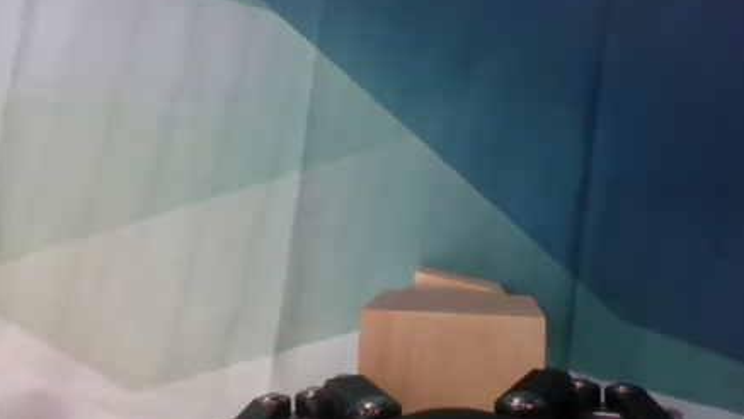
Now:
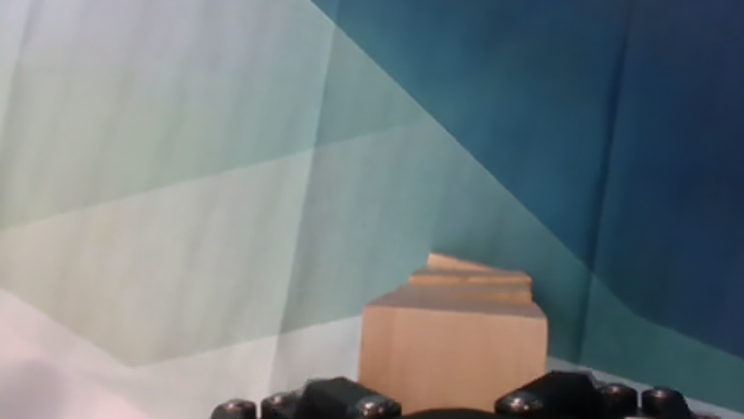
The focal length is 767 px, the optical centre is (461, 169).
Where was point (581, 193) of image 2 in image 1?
[564, 204]
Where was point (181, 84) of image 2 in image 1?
[168, 113]
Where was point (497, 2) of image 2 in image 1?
[475, 20]
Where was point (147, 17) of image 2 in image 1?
[132, 49]
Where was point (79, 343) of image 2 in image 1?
[80, 370]
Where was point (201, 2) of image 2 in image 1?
[184, 32]
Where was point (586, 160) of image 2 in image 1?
[567, 172]
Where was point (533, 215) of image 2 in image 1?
[518, 227]
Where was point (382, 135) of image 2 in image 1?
[366, 155]
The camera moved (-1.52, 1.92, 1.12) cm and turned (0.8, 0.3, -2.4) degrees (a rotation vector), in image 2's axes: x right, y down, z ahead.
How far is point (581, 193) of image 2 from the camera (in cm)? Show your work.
Match in image 1: (564, 204)
Lens distortion: small
With the camera's turn undone = (564, 204) rotated by (-0.8, -0.3, 2.4) degrees = (558, 219)
Parallax in y = 219 - 193 = 26 px
Pixels from centre = 219 - 169 = 50 px
Depth = (focal length * move down - pixels from centre * move ahead) / parallax = (767 * 1.92 - 50 * 1.12) / 26 = (1472.64 - 56) / 26 = 1416.64 / 26 = 54.5 cm
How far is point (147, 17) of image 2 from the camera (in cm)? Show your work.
Match in image 1: (132, 49)
Lens distortion: small
With the camera's turn undone = (132, 49) rotated by (-0.8, -0.3, 2.4) degrees = (133, 46)
Parallax in y = 46 - 17 = 29 px
Pixels from centre = 46 - 169 = -123 px
Depth = (focal length * move down - pixels from centre * move ahead) / parallax = (767 * 1.92 - (-123) * 1.12) / 29 = (1472.64 - (-137.76)) / 29 = 1610.4 / 29 = 55.5 cm
